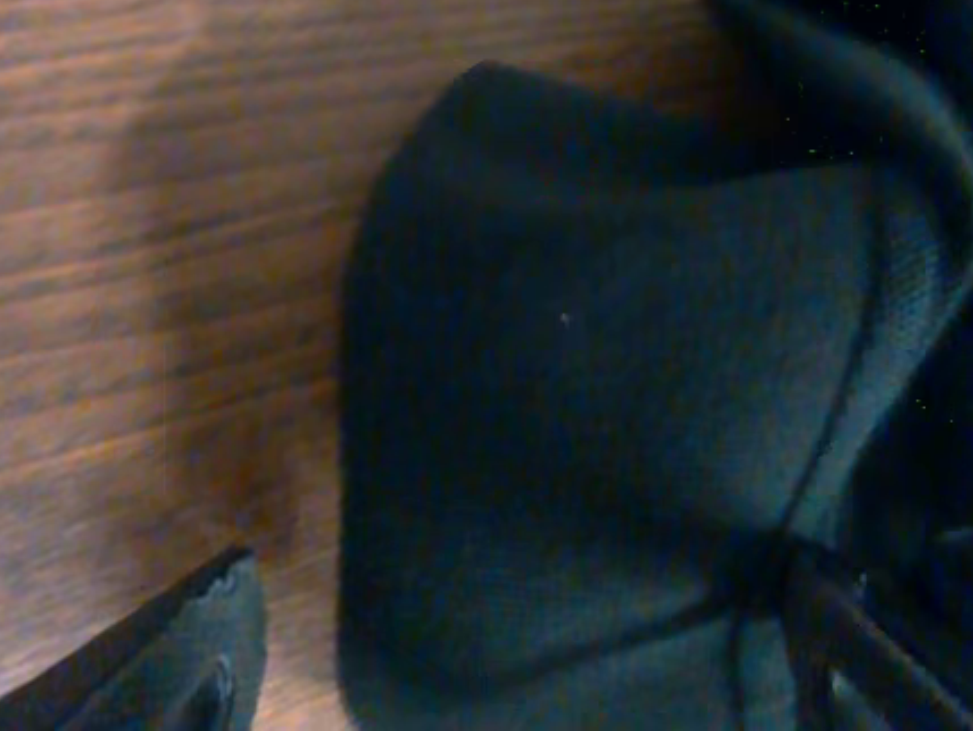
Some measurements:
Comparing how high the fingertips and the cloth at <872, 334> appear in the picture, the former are lower.
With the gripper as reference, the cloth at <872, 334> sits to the right.
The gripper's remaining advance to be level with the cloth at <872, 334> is 0.7 cm.
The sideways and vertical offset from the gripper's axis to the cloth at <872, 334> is 4.2 cm to the right and 3.3 cm up.
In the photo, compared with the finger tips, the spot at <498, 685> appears lower.
